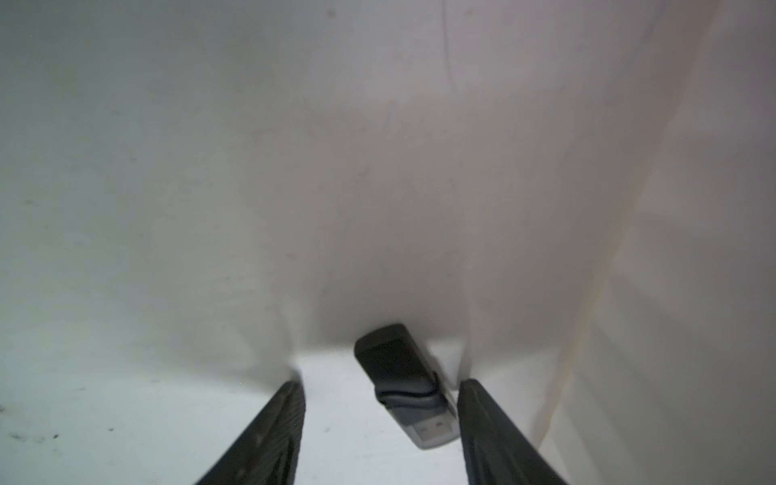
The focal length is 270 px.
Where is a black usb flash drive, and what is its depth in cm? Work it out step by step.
Pixel: (410, 393)
Opposite edges: (381, 403), (434, 372)
Apparent size = √((434 − 381)² + (403 − 372)²) = 61 px
True size ≈ 2.0 cm
Distance = focal length × true size / apparent size = 270 × 2.0 / 61 = 8.9 cm
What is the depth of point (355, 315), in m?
0.084
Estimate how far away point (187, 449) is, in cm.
10.9
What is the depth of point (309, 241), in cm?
7.3
